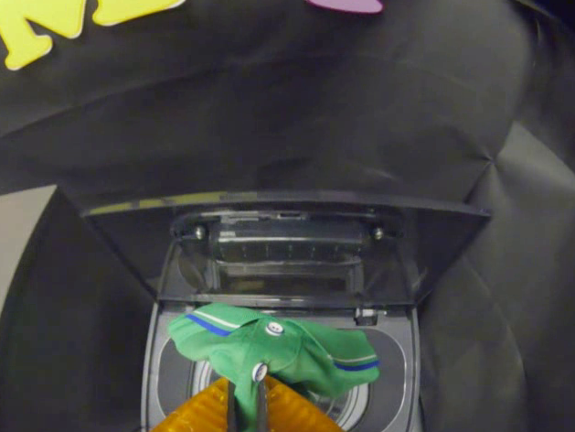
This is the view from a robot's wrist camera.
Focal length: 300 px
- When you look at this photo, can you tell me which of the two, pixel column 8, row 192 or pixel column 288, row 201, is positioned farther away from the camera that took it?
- pixel column 8, row 192
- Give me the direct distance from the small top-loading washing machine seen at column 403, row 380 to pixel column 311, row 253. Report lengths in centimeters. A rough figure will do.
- 22 centimetres
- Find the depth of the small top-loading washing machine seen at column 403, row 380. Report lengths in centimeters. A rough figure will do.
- 28 centimetres
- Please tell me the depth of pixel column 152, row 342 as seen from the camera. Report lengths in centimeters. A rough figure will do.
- 34 centimetres
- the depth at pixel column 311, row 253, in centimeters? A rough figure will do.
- 25 centimetres
